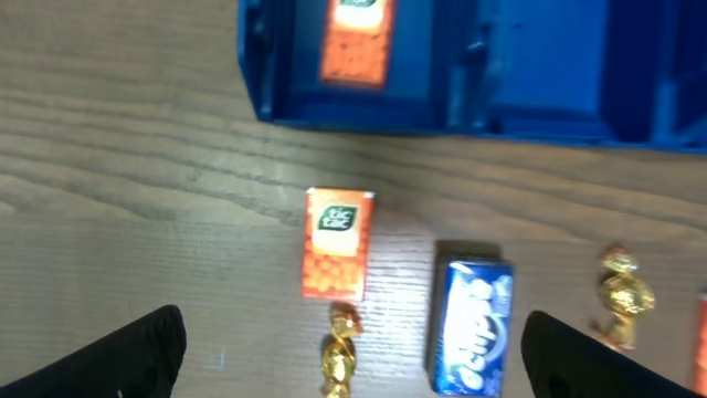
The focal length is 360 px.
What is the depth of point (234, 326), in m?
0.220
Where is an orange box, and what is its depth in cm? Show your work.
Location: (339, 208)
Opposite edges: (332, 299), (340, 189)
Apparent span = sqrt((340 - 332)^2 + (299 - 189)^2) = 110 px
True span ≈ 6.4 cm
Depth = focal length * true span / apparent span = 360 * 6.4 / 110 = 20.9 cm
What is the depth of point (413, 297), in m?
0.219
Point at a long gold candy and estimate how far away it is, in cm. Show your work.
Location: (339, 353)
Opposite edges: (325, 349), (355, 355)
Apparent span = sqrt((355 - 325)^2 + (355 - 349)^2) = 31 px
True span ≈ 1.8 cm
Depth = focal length * true span / apparent span = 360 * 1.8 / 31 = 20.9 cm
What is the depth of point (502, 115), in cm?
20.5
